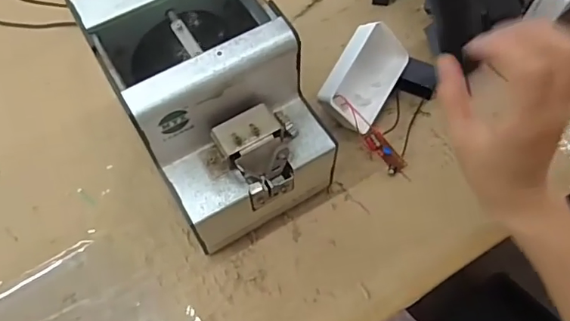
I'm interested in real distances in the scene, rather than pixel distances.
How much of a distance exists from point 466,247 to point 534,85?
149 millimetres

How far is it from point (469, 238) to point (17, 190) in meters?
0.39

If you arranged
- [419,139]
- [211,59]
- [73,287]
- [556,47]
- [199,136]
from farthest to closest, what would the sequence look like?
[419,139] > [73,287] > [199,136] > [211,59] > [556,47]

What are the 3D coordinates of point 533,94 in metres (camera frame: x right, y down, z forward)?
(0.153, -0.041, 0.305)

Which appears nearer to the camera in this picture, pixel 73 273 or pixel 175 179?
pixel 175 179

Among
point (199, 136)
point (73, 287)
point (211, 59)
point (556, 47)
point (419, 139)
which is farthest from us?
point (419, 139)

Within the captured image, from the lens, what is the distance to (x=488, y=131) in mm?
336

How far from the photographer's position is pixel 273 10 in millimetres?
357

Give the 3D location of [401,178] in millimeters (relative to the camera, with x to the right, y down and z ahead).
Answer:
(105, 16, 445)

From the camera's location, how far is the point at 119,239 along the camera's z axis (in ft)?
1.40

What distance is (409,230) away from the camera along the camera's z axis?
410 millimetres

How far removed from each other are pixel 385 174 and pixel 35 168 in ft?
1.04

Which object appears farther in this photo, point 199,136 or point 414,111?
point 414,111

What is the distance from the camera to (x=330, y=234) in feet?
1.39

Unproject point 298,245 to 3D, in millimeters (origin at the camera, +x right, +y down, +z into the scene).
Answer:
(11, 72, 420)

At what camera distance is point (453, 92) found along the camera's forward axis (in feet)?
1.15

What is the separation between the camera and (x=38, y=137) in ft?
1.55

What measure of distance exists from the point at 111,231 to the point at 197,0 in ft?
0.68

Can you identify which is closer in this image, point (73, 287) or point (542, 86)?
point (542, 86)

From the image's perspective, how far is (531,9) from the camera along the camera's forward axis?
49.8 centimetres

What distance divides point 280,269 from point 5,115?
305 millimetres

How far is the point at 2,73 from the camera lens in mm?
507

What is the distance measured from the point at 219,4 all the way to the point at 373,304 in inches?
10.50
